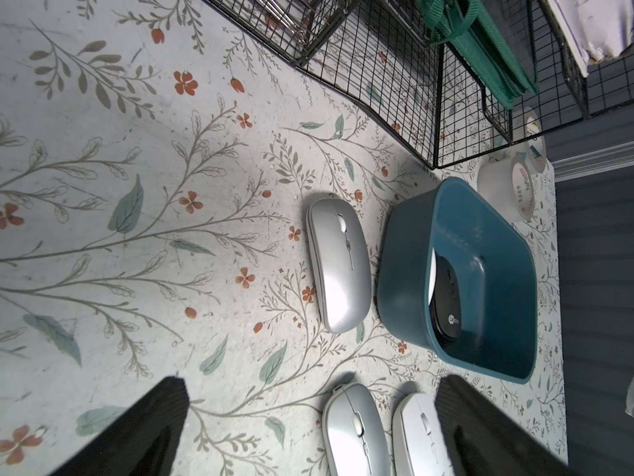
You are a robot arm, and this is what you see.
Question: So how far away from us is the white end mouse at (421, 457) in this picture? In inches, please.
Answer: 9.8 inches

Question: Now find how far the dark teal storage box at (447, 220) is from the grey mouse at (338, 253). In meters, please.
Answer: 0.183 meters

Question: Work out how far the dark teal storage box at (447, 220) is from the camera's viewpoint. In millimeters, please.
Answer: 327 millimeters

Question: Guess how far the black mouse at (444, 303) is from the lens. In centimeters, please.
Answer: 28.9 centimeters

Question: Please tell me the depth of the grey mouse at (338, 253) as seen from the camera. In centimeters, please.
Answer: 22.1 centimeters

